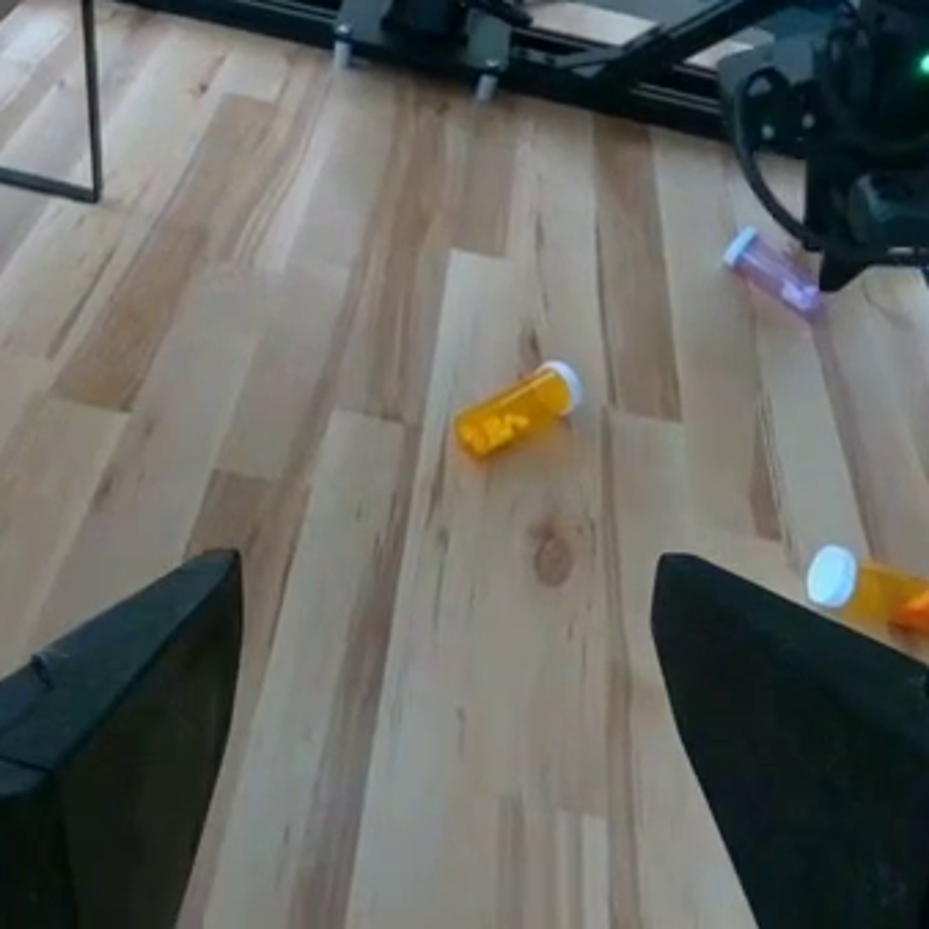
Measuring in pixels up from the bottom edge of the photo, is the cap @ 834,562 at a greater height than the orange bottle @ 529,408?
No
If a crop mistakenly cut the cap @ 834,562 out of the photo, which half was removed, right or left?
Right
Which of the orange bottle @ 529,408 or the cap @ 834,562 sits with a smaller gap to the image's lower border?
The cap
Would sliding the orange bottle @ 529,408 rightward in the image start closing the horizontal gap to the cap @ 834,562?
Yes
